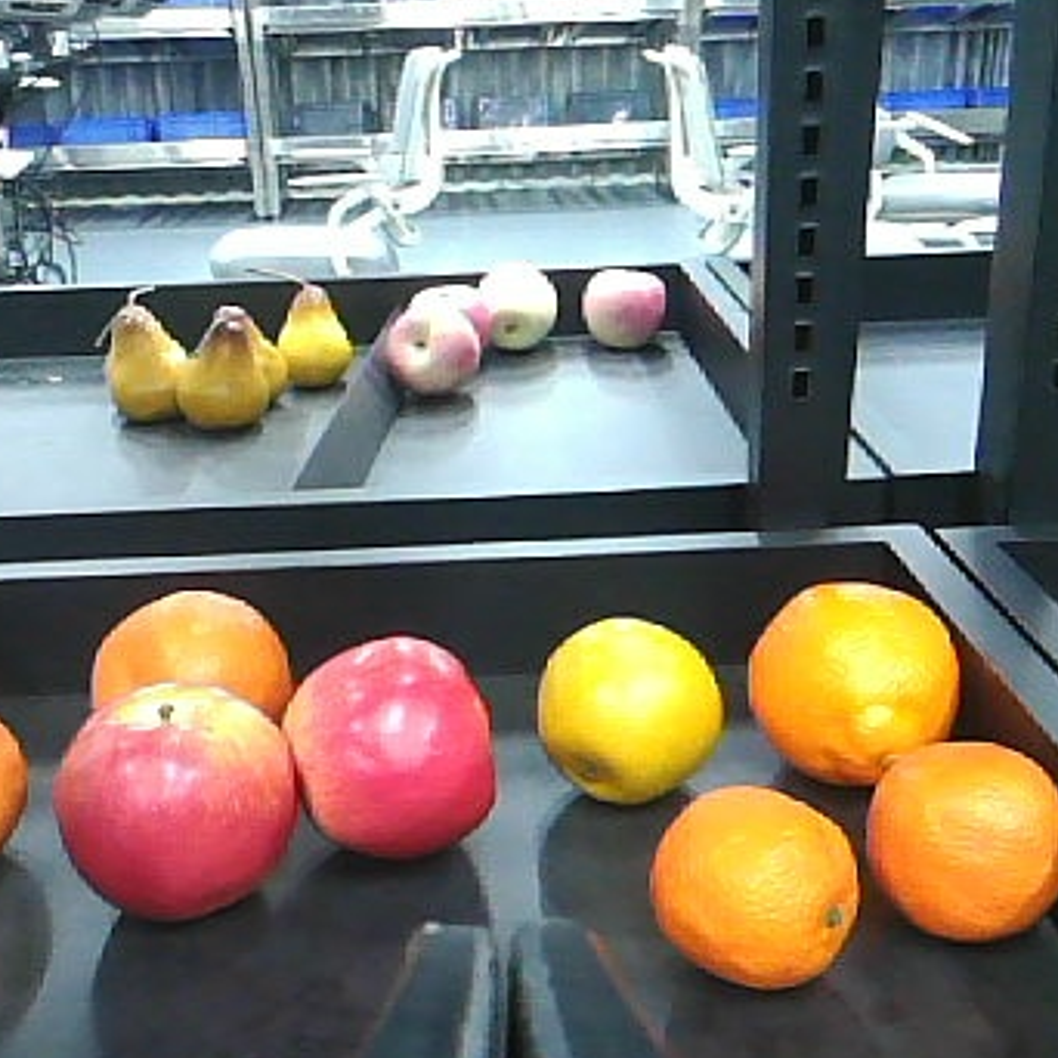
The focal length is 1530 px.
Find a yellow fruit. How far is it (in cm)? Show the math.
Pixel: (632, 706)
Endpoints: (563, 643), (692, 772)
Apparent span = √((692 - 563)² + (772 - 643)²) = 182 px
True span ≈ 8.2 cm
Depth = focal length × true span / apparent span = 1530 × 8.2 / 182 = 68.9 cm
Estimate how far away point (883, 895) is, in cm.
62.6
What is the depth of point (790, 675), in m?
0.687
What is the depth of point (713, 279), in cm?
141.4
